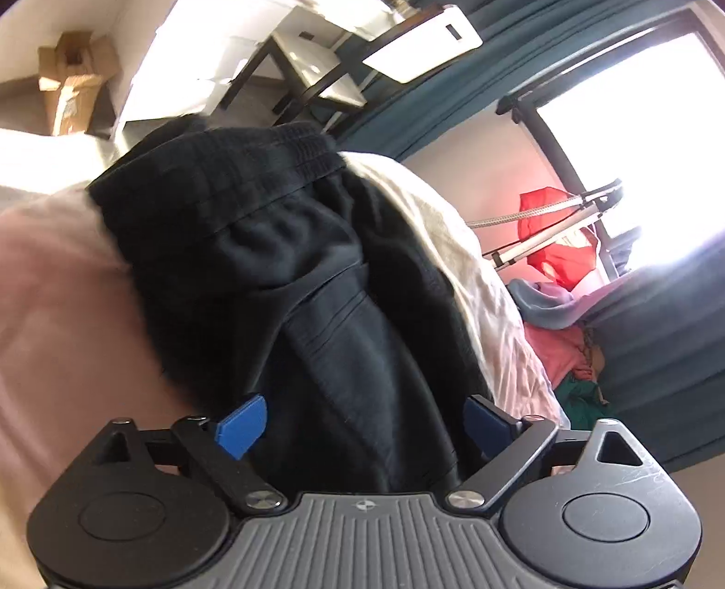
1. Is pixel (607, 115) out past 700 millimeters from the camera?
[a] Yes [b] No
a
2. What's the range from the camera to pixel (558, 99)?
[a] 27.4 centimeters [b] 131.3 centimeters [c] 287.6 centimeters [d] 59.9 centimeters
b
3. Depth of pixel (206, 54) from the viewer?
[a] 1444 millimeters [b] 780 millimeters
b
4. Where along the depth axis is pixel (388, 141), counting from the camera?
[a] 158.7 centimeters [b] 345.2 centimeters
a
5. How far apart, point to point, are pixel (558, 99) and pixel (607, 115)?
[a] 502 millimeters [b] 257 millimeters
b
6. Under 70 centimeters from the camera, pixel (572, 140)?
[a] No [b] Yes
a
